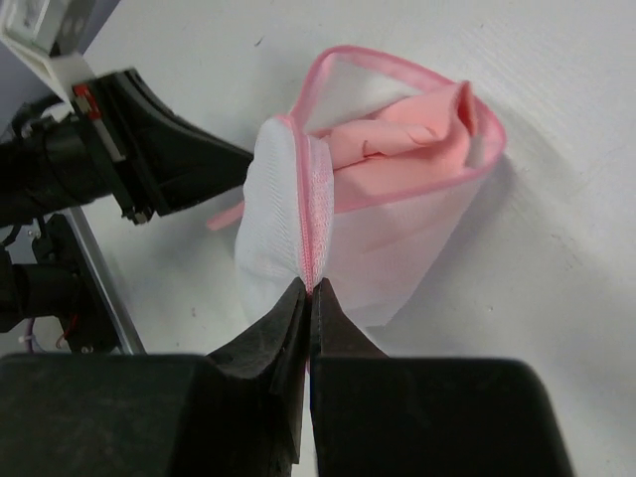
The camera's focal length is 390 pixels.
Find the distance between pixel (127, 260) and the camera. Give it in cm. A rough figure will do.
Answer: 45
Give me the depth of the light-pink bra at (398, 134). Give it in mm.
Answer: 257
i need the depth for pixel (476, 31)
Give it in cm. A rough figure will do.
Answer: 29
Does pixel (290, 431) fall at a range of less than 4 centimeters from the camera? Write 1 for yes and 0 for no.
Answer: 0
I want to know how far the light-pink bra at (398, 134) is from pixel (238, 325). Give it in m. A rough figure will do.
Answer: 0.23
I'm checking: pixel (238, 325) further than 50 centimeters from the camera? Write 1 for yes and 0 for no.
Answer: 0
